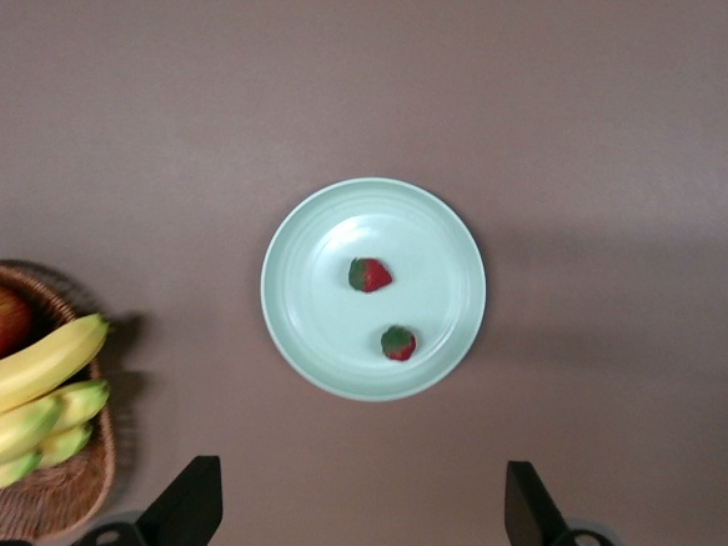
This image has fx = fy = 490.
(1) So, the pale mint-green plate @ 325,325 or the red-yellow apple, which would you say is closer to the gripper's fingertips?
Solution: pale mint-green plate
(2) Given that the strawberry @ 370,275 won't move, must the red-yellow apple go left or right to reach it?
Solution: right
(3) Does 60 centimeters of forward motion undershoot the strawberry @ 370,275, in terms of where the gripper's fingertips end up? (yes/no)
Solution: No.
